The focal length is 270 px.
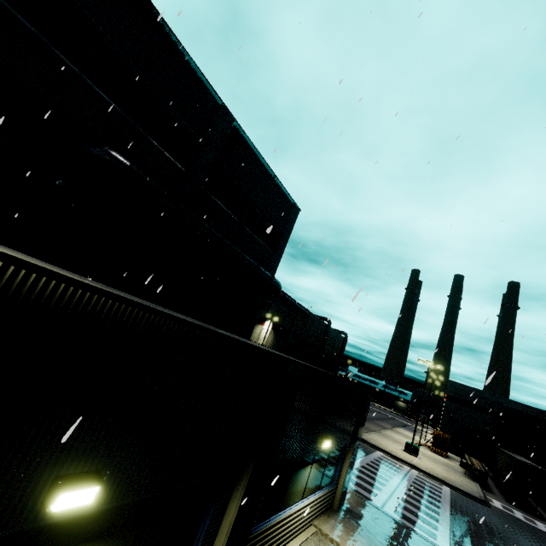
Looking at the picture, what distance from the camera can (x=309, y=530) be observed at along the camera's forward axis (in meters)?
9.25

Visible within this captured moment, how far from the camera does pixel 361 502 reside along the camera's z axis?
12.8 m

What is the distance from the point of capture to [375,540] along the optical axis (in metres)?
10.0

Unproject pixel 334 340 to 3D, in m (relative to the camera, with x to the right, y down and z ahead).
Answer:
(16.50, 18.09, 72.81)

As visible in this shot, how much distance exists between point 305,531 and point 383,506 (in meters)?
7.50

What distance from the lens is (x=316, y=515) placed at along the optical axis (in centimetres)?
986

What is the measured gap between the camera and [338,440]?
10508 millimetres

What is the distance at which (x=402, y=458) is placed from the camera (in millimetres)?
25453

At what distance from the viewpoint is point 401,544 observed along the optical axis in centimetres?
1045

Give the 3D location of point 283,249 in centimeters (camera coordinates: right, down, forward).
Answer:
(75, -165, 1925)

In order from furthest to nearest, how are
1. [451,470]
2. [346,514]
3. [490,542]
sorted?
[451,470] → [490,542] → [346,514]

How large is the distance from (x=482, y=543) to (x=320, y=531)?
11.6 m

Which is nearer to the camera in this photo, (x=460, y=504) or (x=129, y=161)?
(x=129, y=161)

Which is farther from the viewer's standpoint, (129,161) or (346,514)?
(346,514)

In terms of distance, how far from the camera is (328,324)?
64.2 meters

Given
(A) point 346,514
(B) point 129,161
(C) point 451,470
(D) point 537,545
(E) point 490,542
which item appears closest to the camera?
(B) point 129,161

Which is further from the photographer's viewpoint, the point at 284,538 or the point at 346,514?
the point at 346,514

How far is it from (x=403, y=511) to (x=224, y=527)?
46.0 ft

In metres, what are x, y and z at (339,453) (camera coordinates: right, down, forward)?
(2.78, 7.50, 11.35)

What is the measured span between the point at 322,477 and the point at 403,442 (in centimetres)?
3322

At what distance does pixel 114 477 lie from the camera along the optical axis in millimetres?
3502

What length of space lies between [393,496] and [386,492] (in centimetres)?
38

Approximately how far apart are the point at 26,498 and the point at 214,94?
14824 mm
